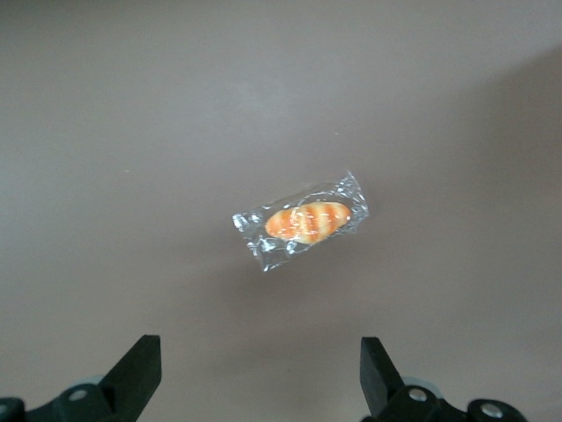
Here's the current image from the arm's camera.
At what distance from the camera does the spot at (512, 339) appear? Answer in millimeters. ~617 mm
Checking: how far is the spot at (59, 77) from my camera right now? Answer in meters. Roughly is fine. ~0.51 m
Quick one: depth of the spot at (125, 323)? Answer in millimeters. ~589 mm
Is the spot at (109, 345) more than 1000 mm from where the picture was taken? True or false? false
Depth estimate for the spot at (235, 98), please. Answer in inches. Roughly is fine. ~21 in
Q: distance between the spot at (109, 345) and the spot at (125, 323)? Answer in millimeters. ~52 mm
